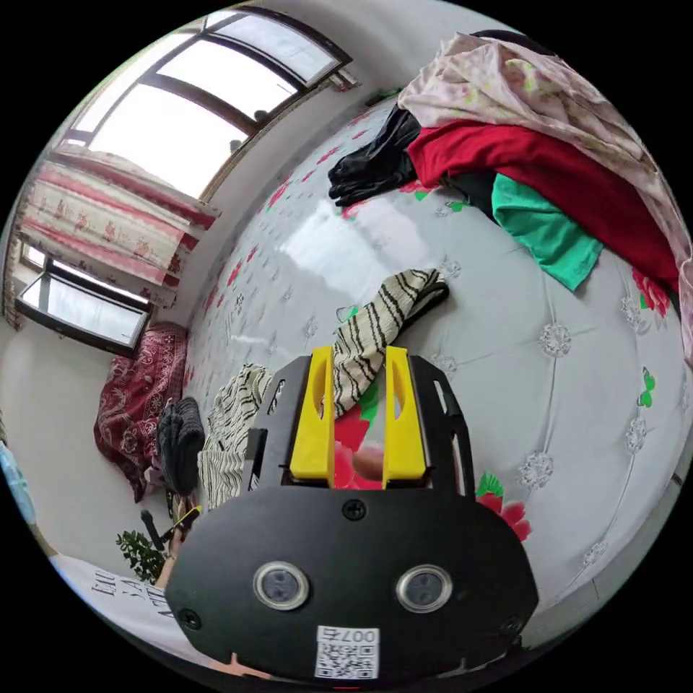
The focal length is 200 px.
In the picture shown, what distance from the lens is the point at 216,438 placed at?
1.541ft

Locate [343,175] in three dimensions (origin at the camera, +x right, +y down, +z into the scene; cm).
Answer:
(-1.2, -44.2, 38.7)

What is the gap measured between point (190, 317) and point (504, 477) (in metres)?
1.905

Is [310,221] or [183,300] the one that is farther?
[183,300]

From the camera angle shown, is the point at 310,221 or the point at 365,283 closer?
the point at 365,283

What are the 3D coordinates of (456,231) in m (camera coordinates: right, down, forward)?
(0.142, -0.159, 0.214)

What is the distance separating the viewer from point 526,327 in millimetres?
142

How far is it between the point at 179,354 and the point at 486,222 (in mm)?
1701

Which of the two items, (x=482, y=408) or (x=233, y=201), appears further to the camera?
(x=233, y=201)

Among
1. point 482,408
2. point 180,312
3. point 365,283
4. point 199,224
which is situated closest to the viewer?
point 482,408

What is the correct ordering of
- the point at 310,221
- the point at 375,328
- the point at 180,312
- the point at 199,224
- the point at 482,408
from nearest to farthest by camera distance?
the point at 482,408, the point at 375,328, the point at 310,221, the point at 199,224, the point at 180,312

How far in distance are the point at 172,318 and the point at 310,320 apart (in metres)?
1.659

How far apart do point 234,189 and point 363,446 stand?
1.641 meters

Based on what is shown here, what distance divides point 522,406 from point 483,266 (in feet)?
0.494

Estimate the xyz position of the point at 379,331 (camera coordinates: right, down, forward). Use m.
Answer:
(0.032, -0.022, 0.204)

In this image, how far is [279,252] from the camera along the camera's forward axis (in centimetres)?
54.5

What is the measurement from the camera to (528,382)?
13.1cm

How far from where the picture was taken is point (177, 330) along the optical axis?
4.177 ft

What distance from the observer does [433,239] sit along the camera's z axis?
0.233m

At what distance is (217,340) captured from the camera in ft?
2.249

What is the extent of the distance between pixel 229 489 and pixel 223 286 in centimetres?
94.6

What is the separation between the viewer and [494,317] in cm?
16.4

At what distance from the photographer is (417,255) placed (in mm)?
241
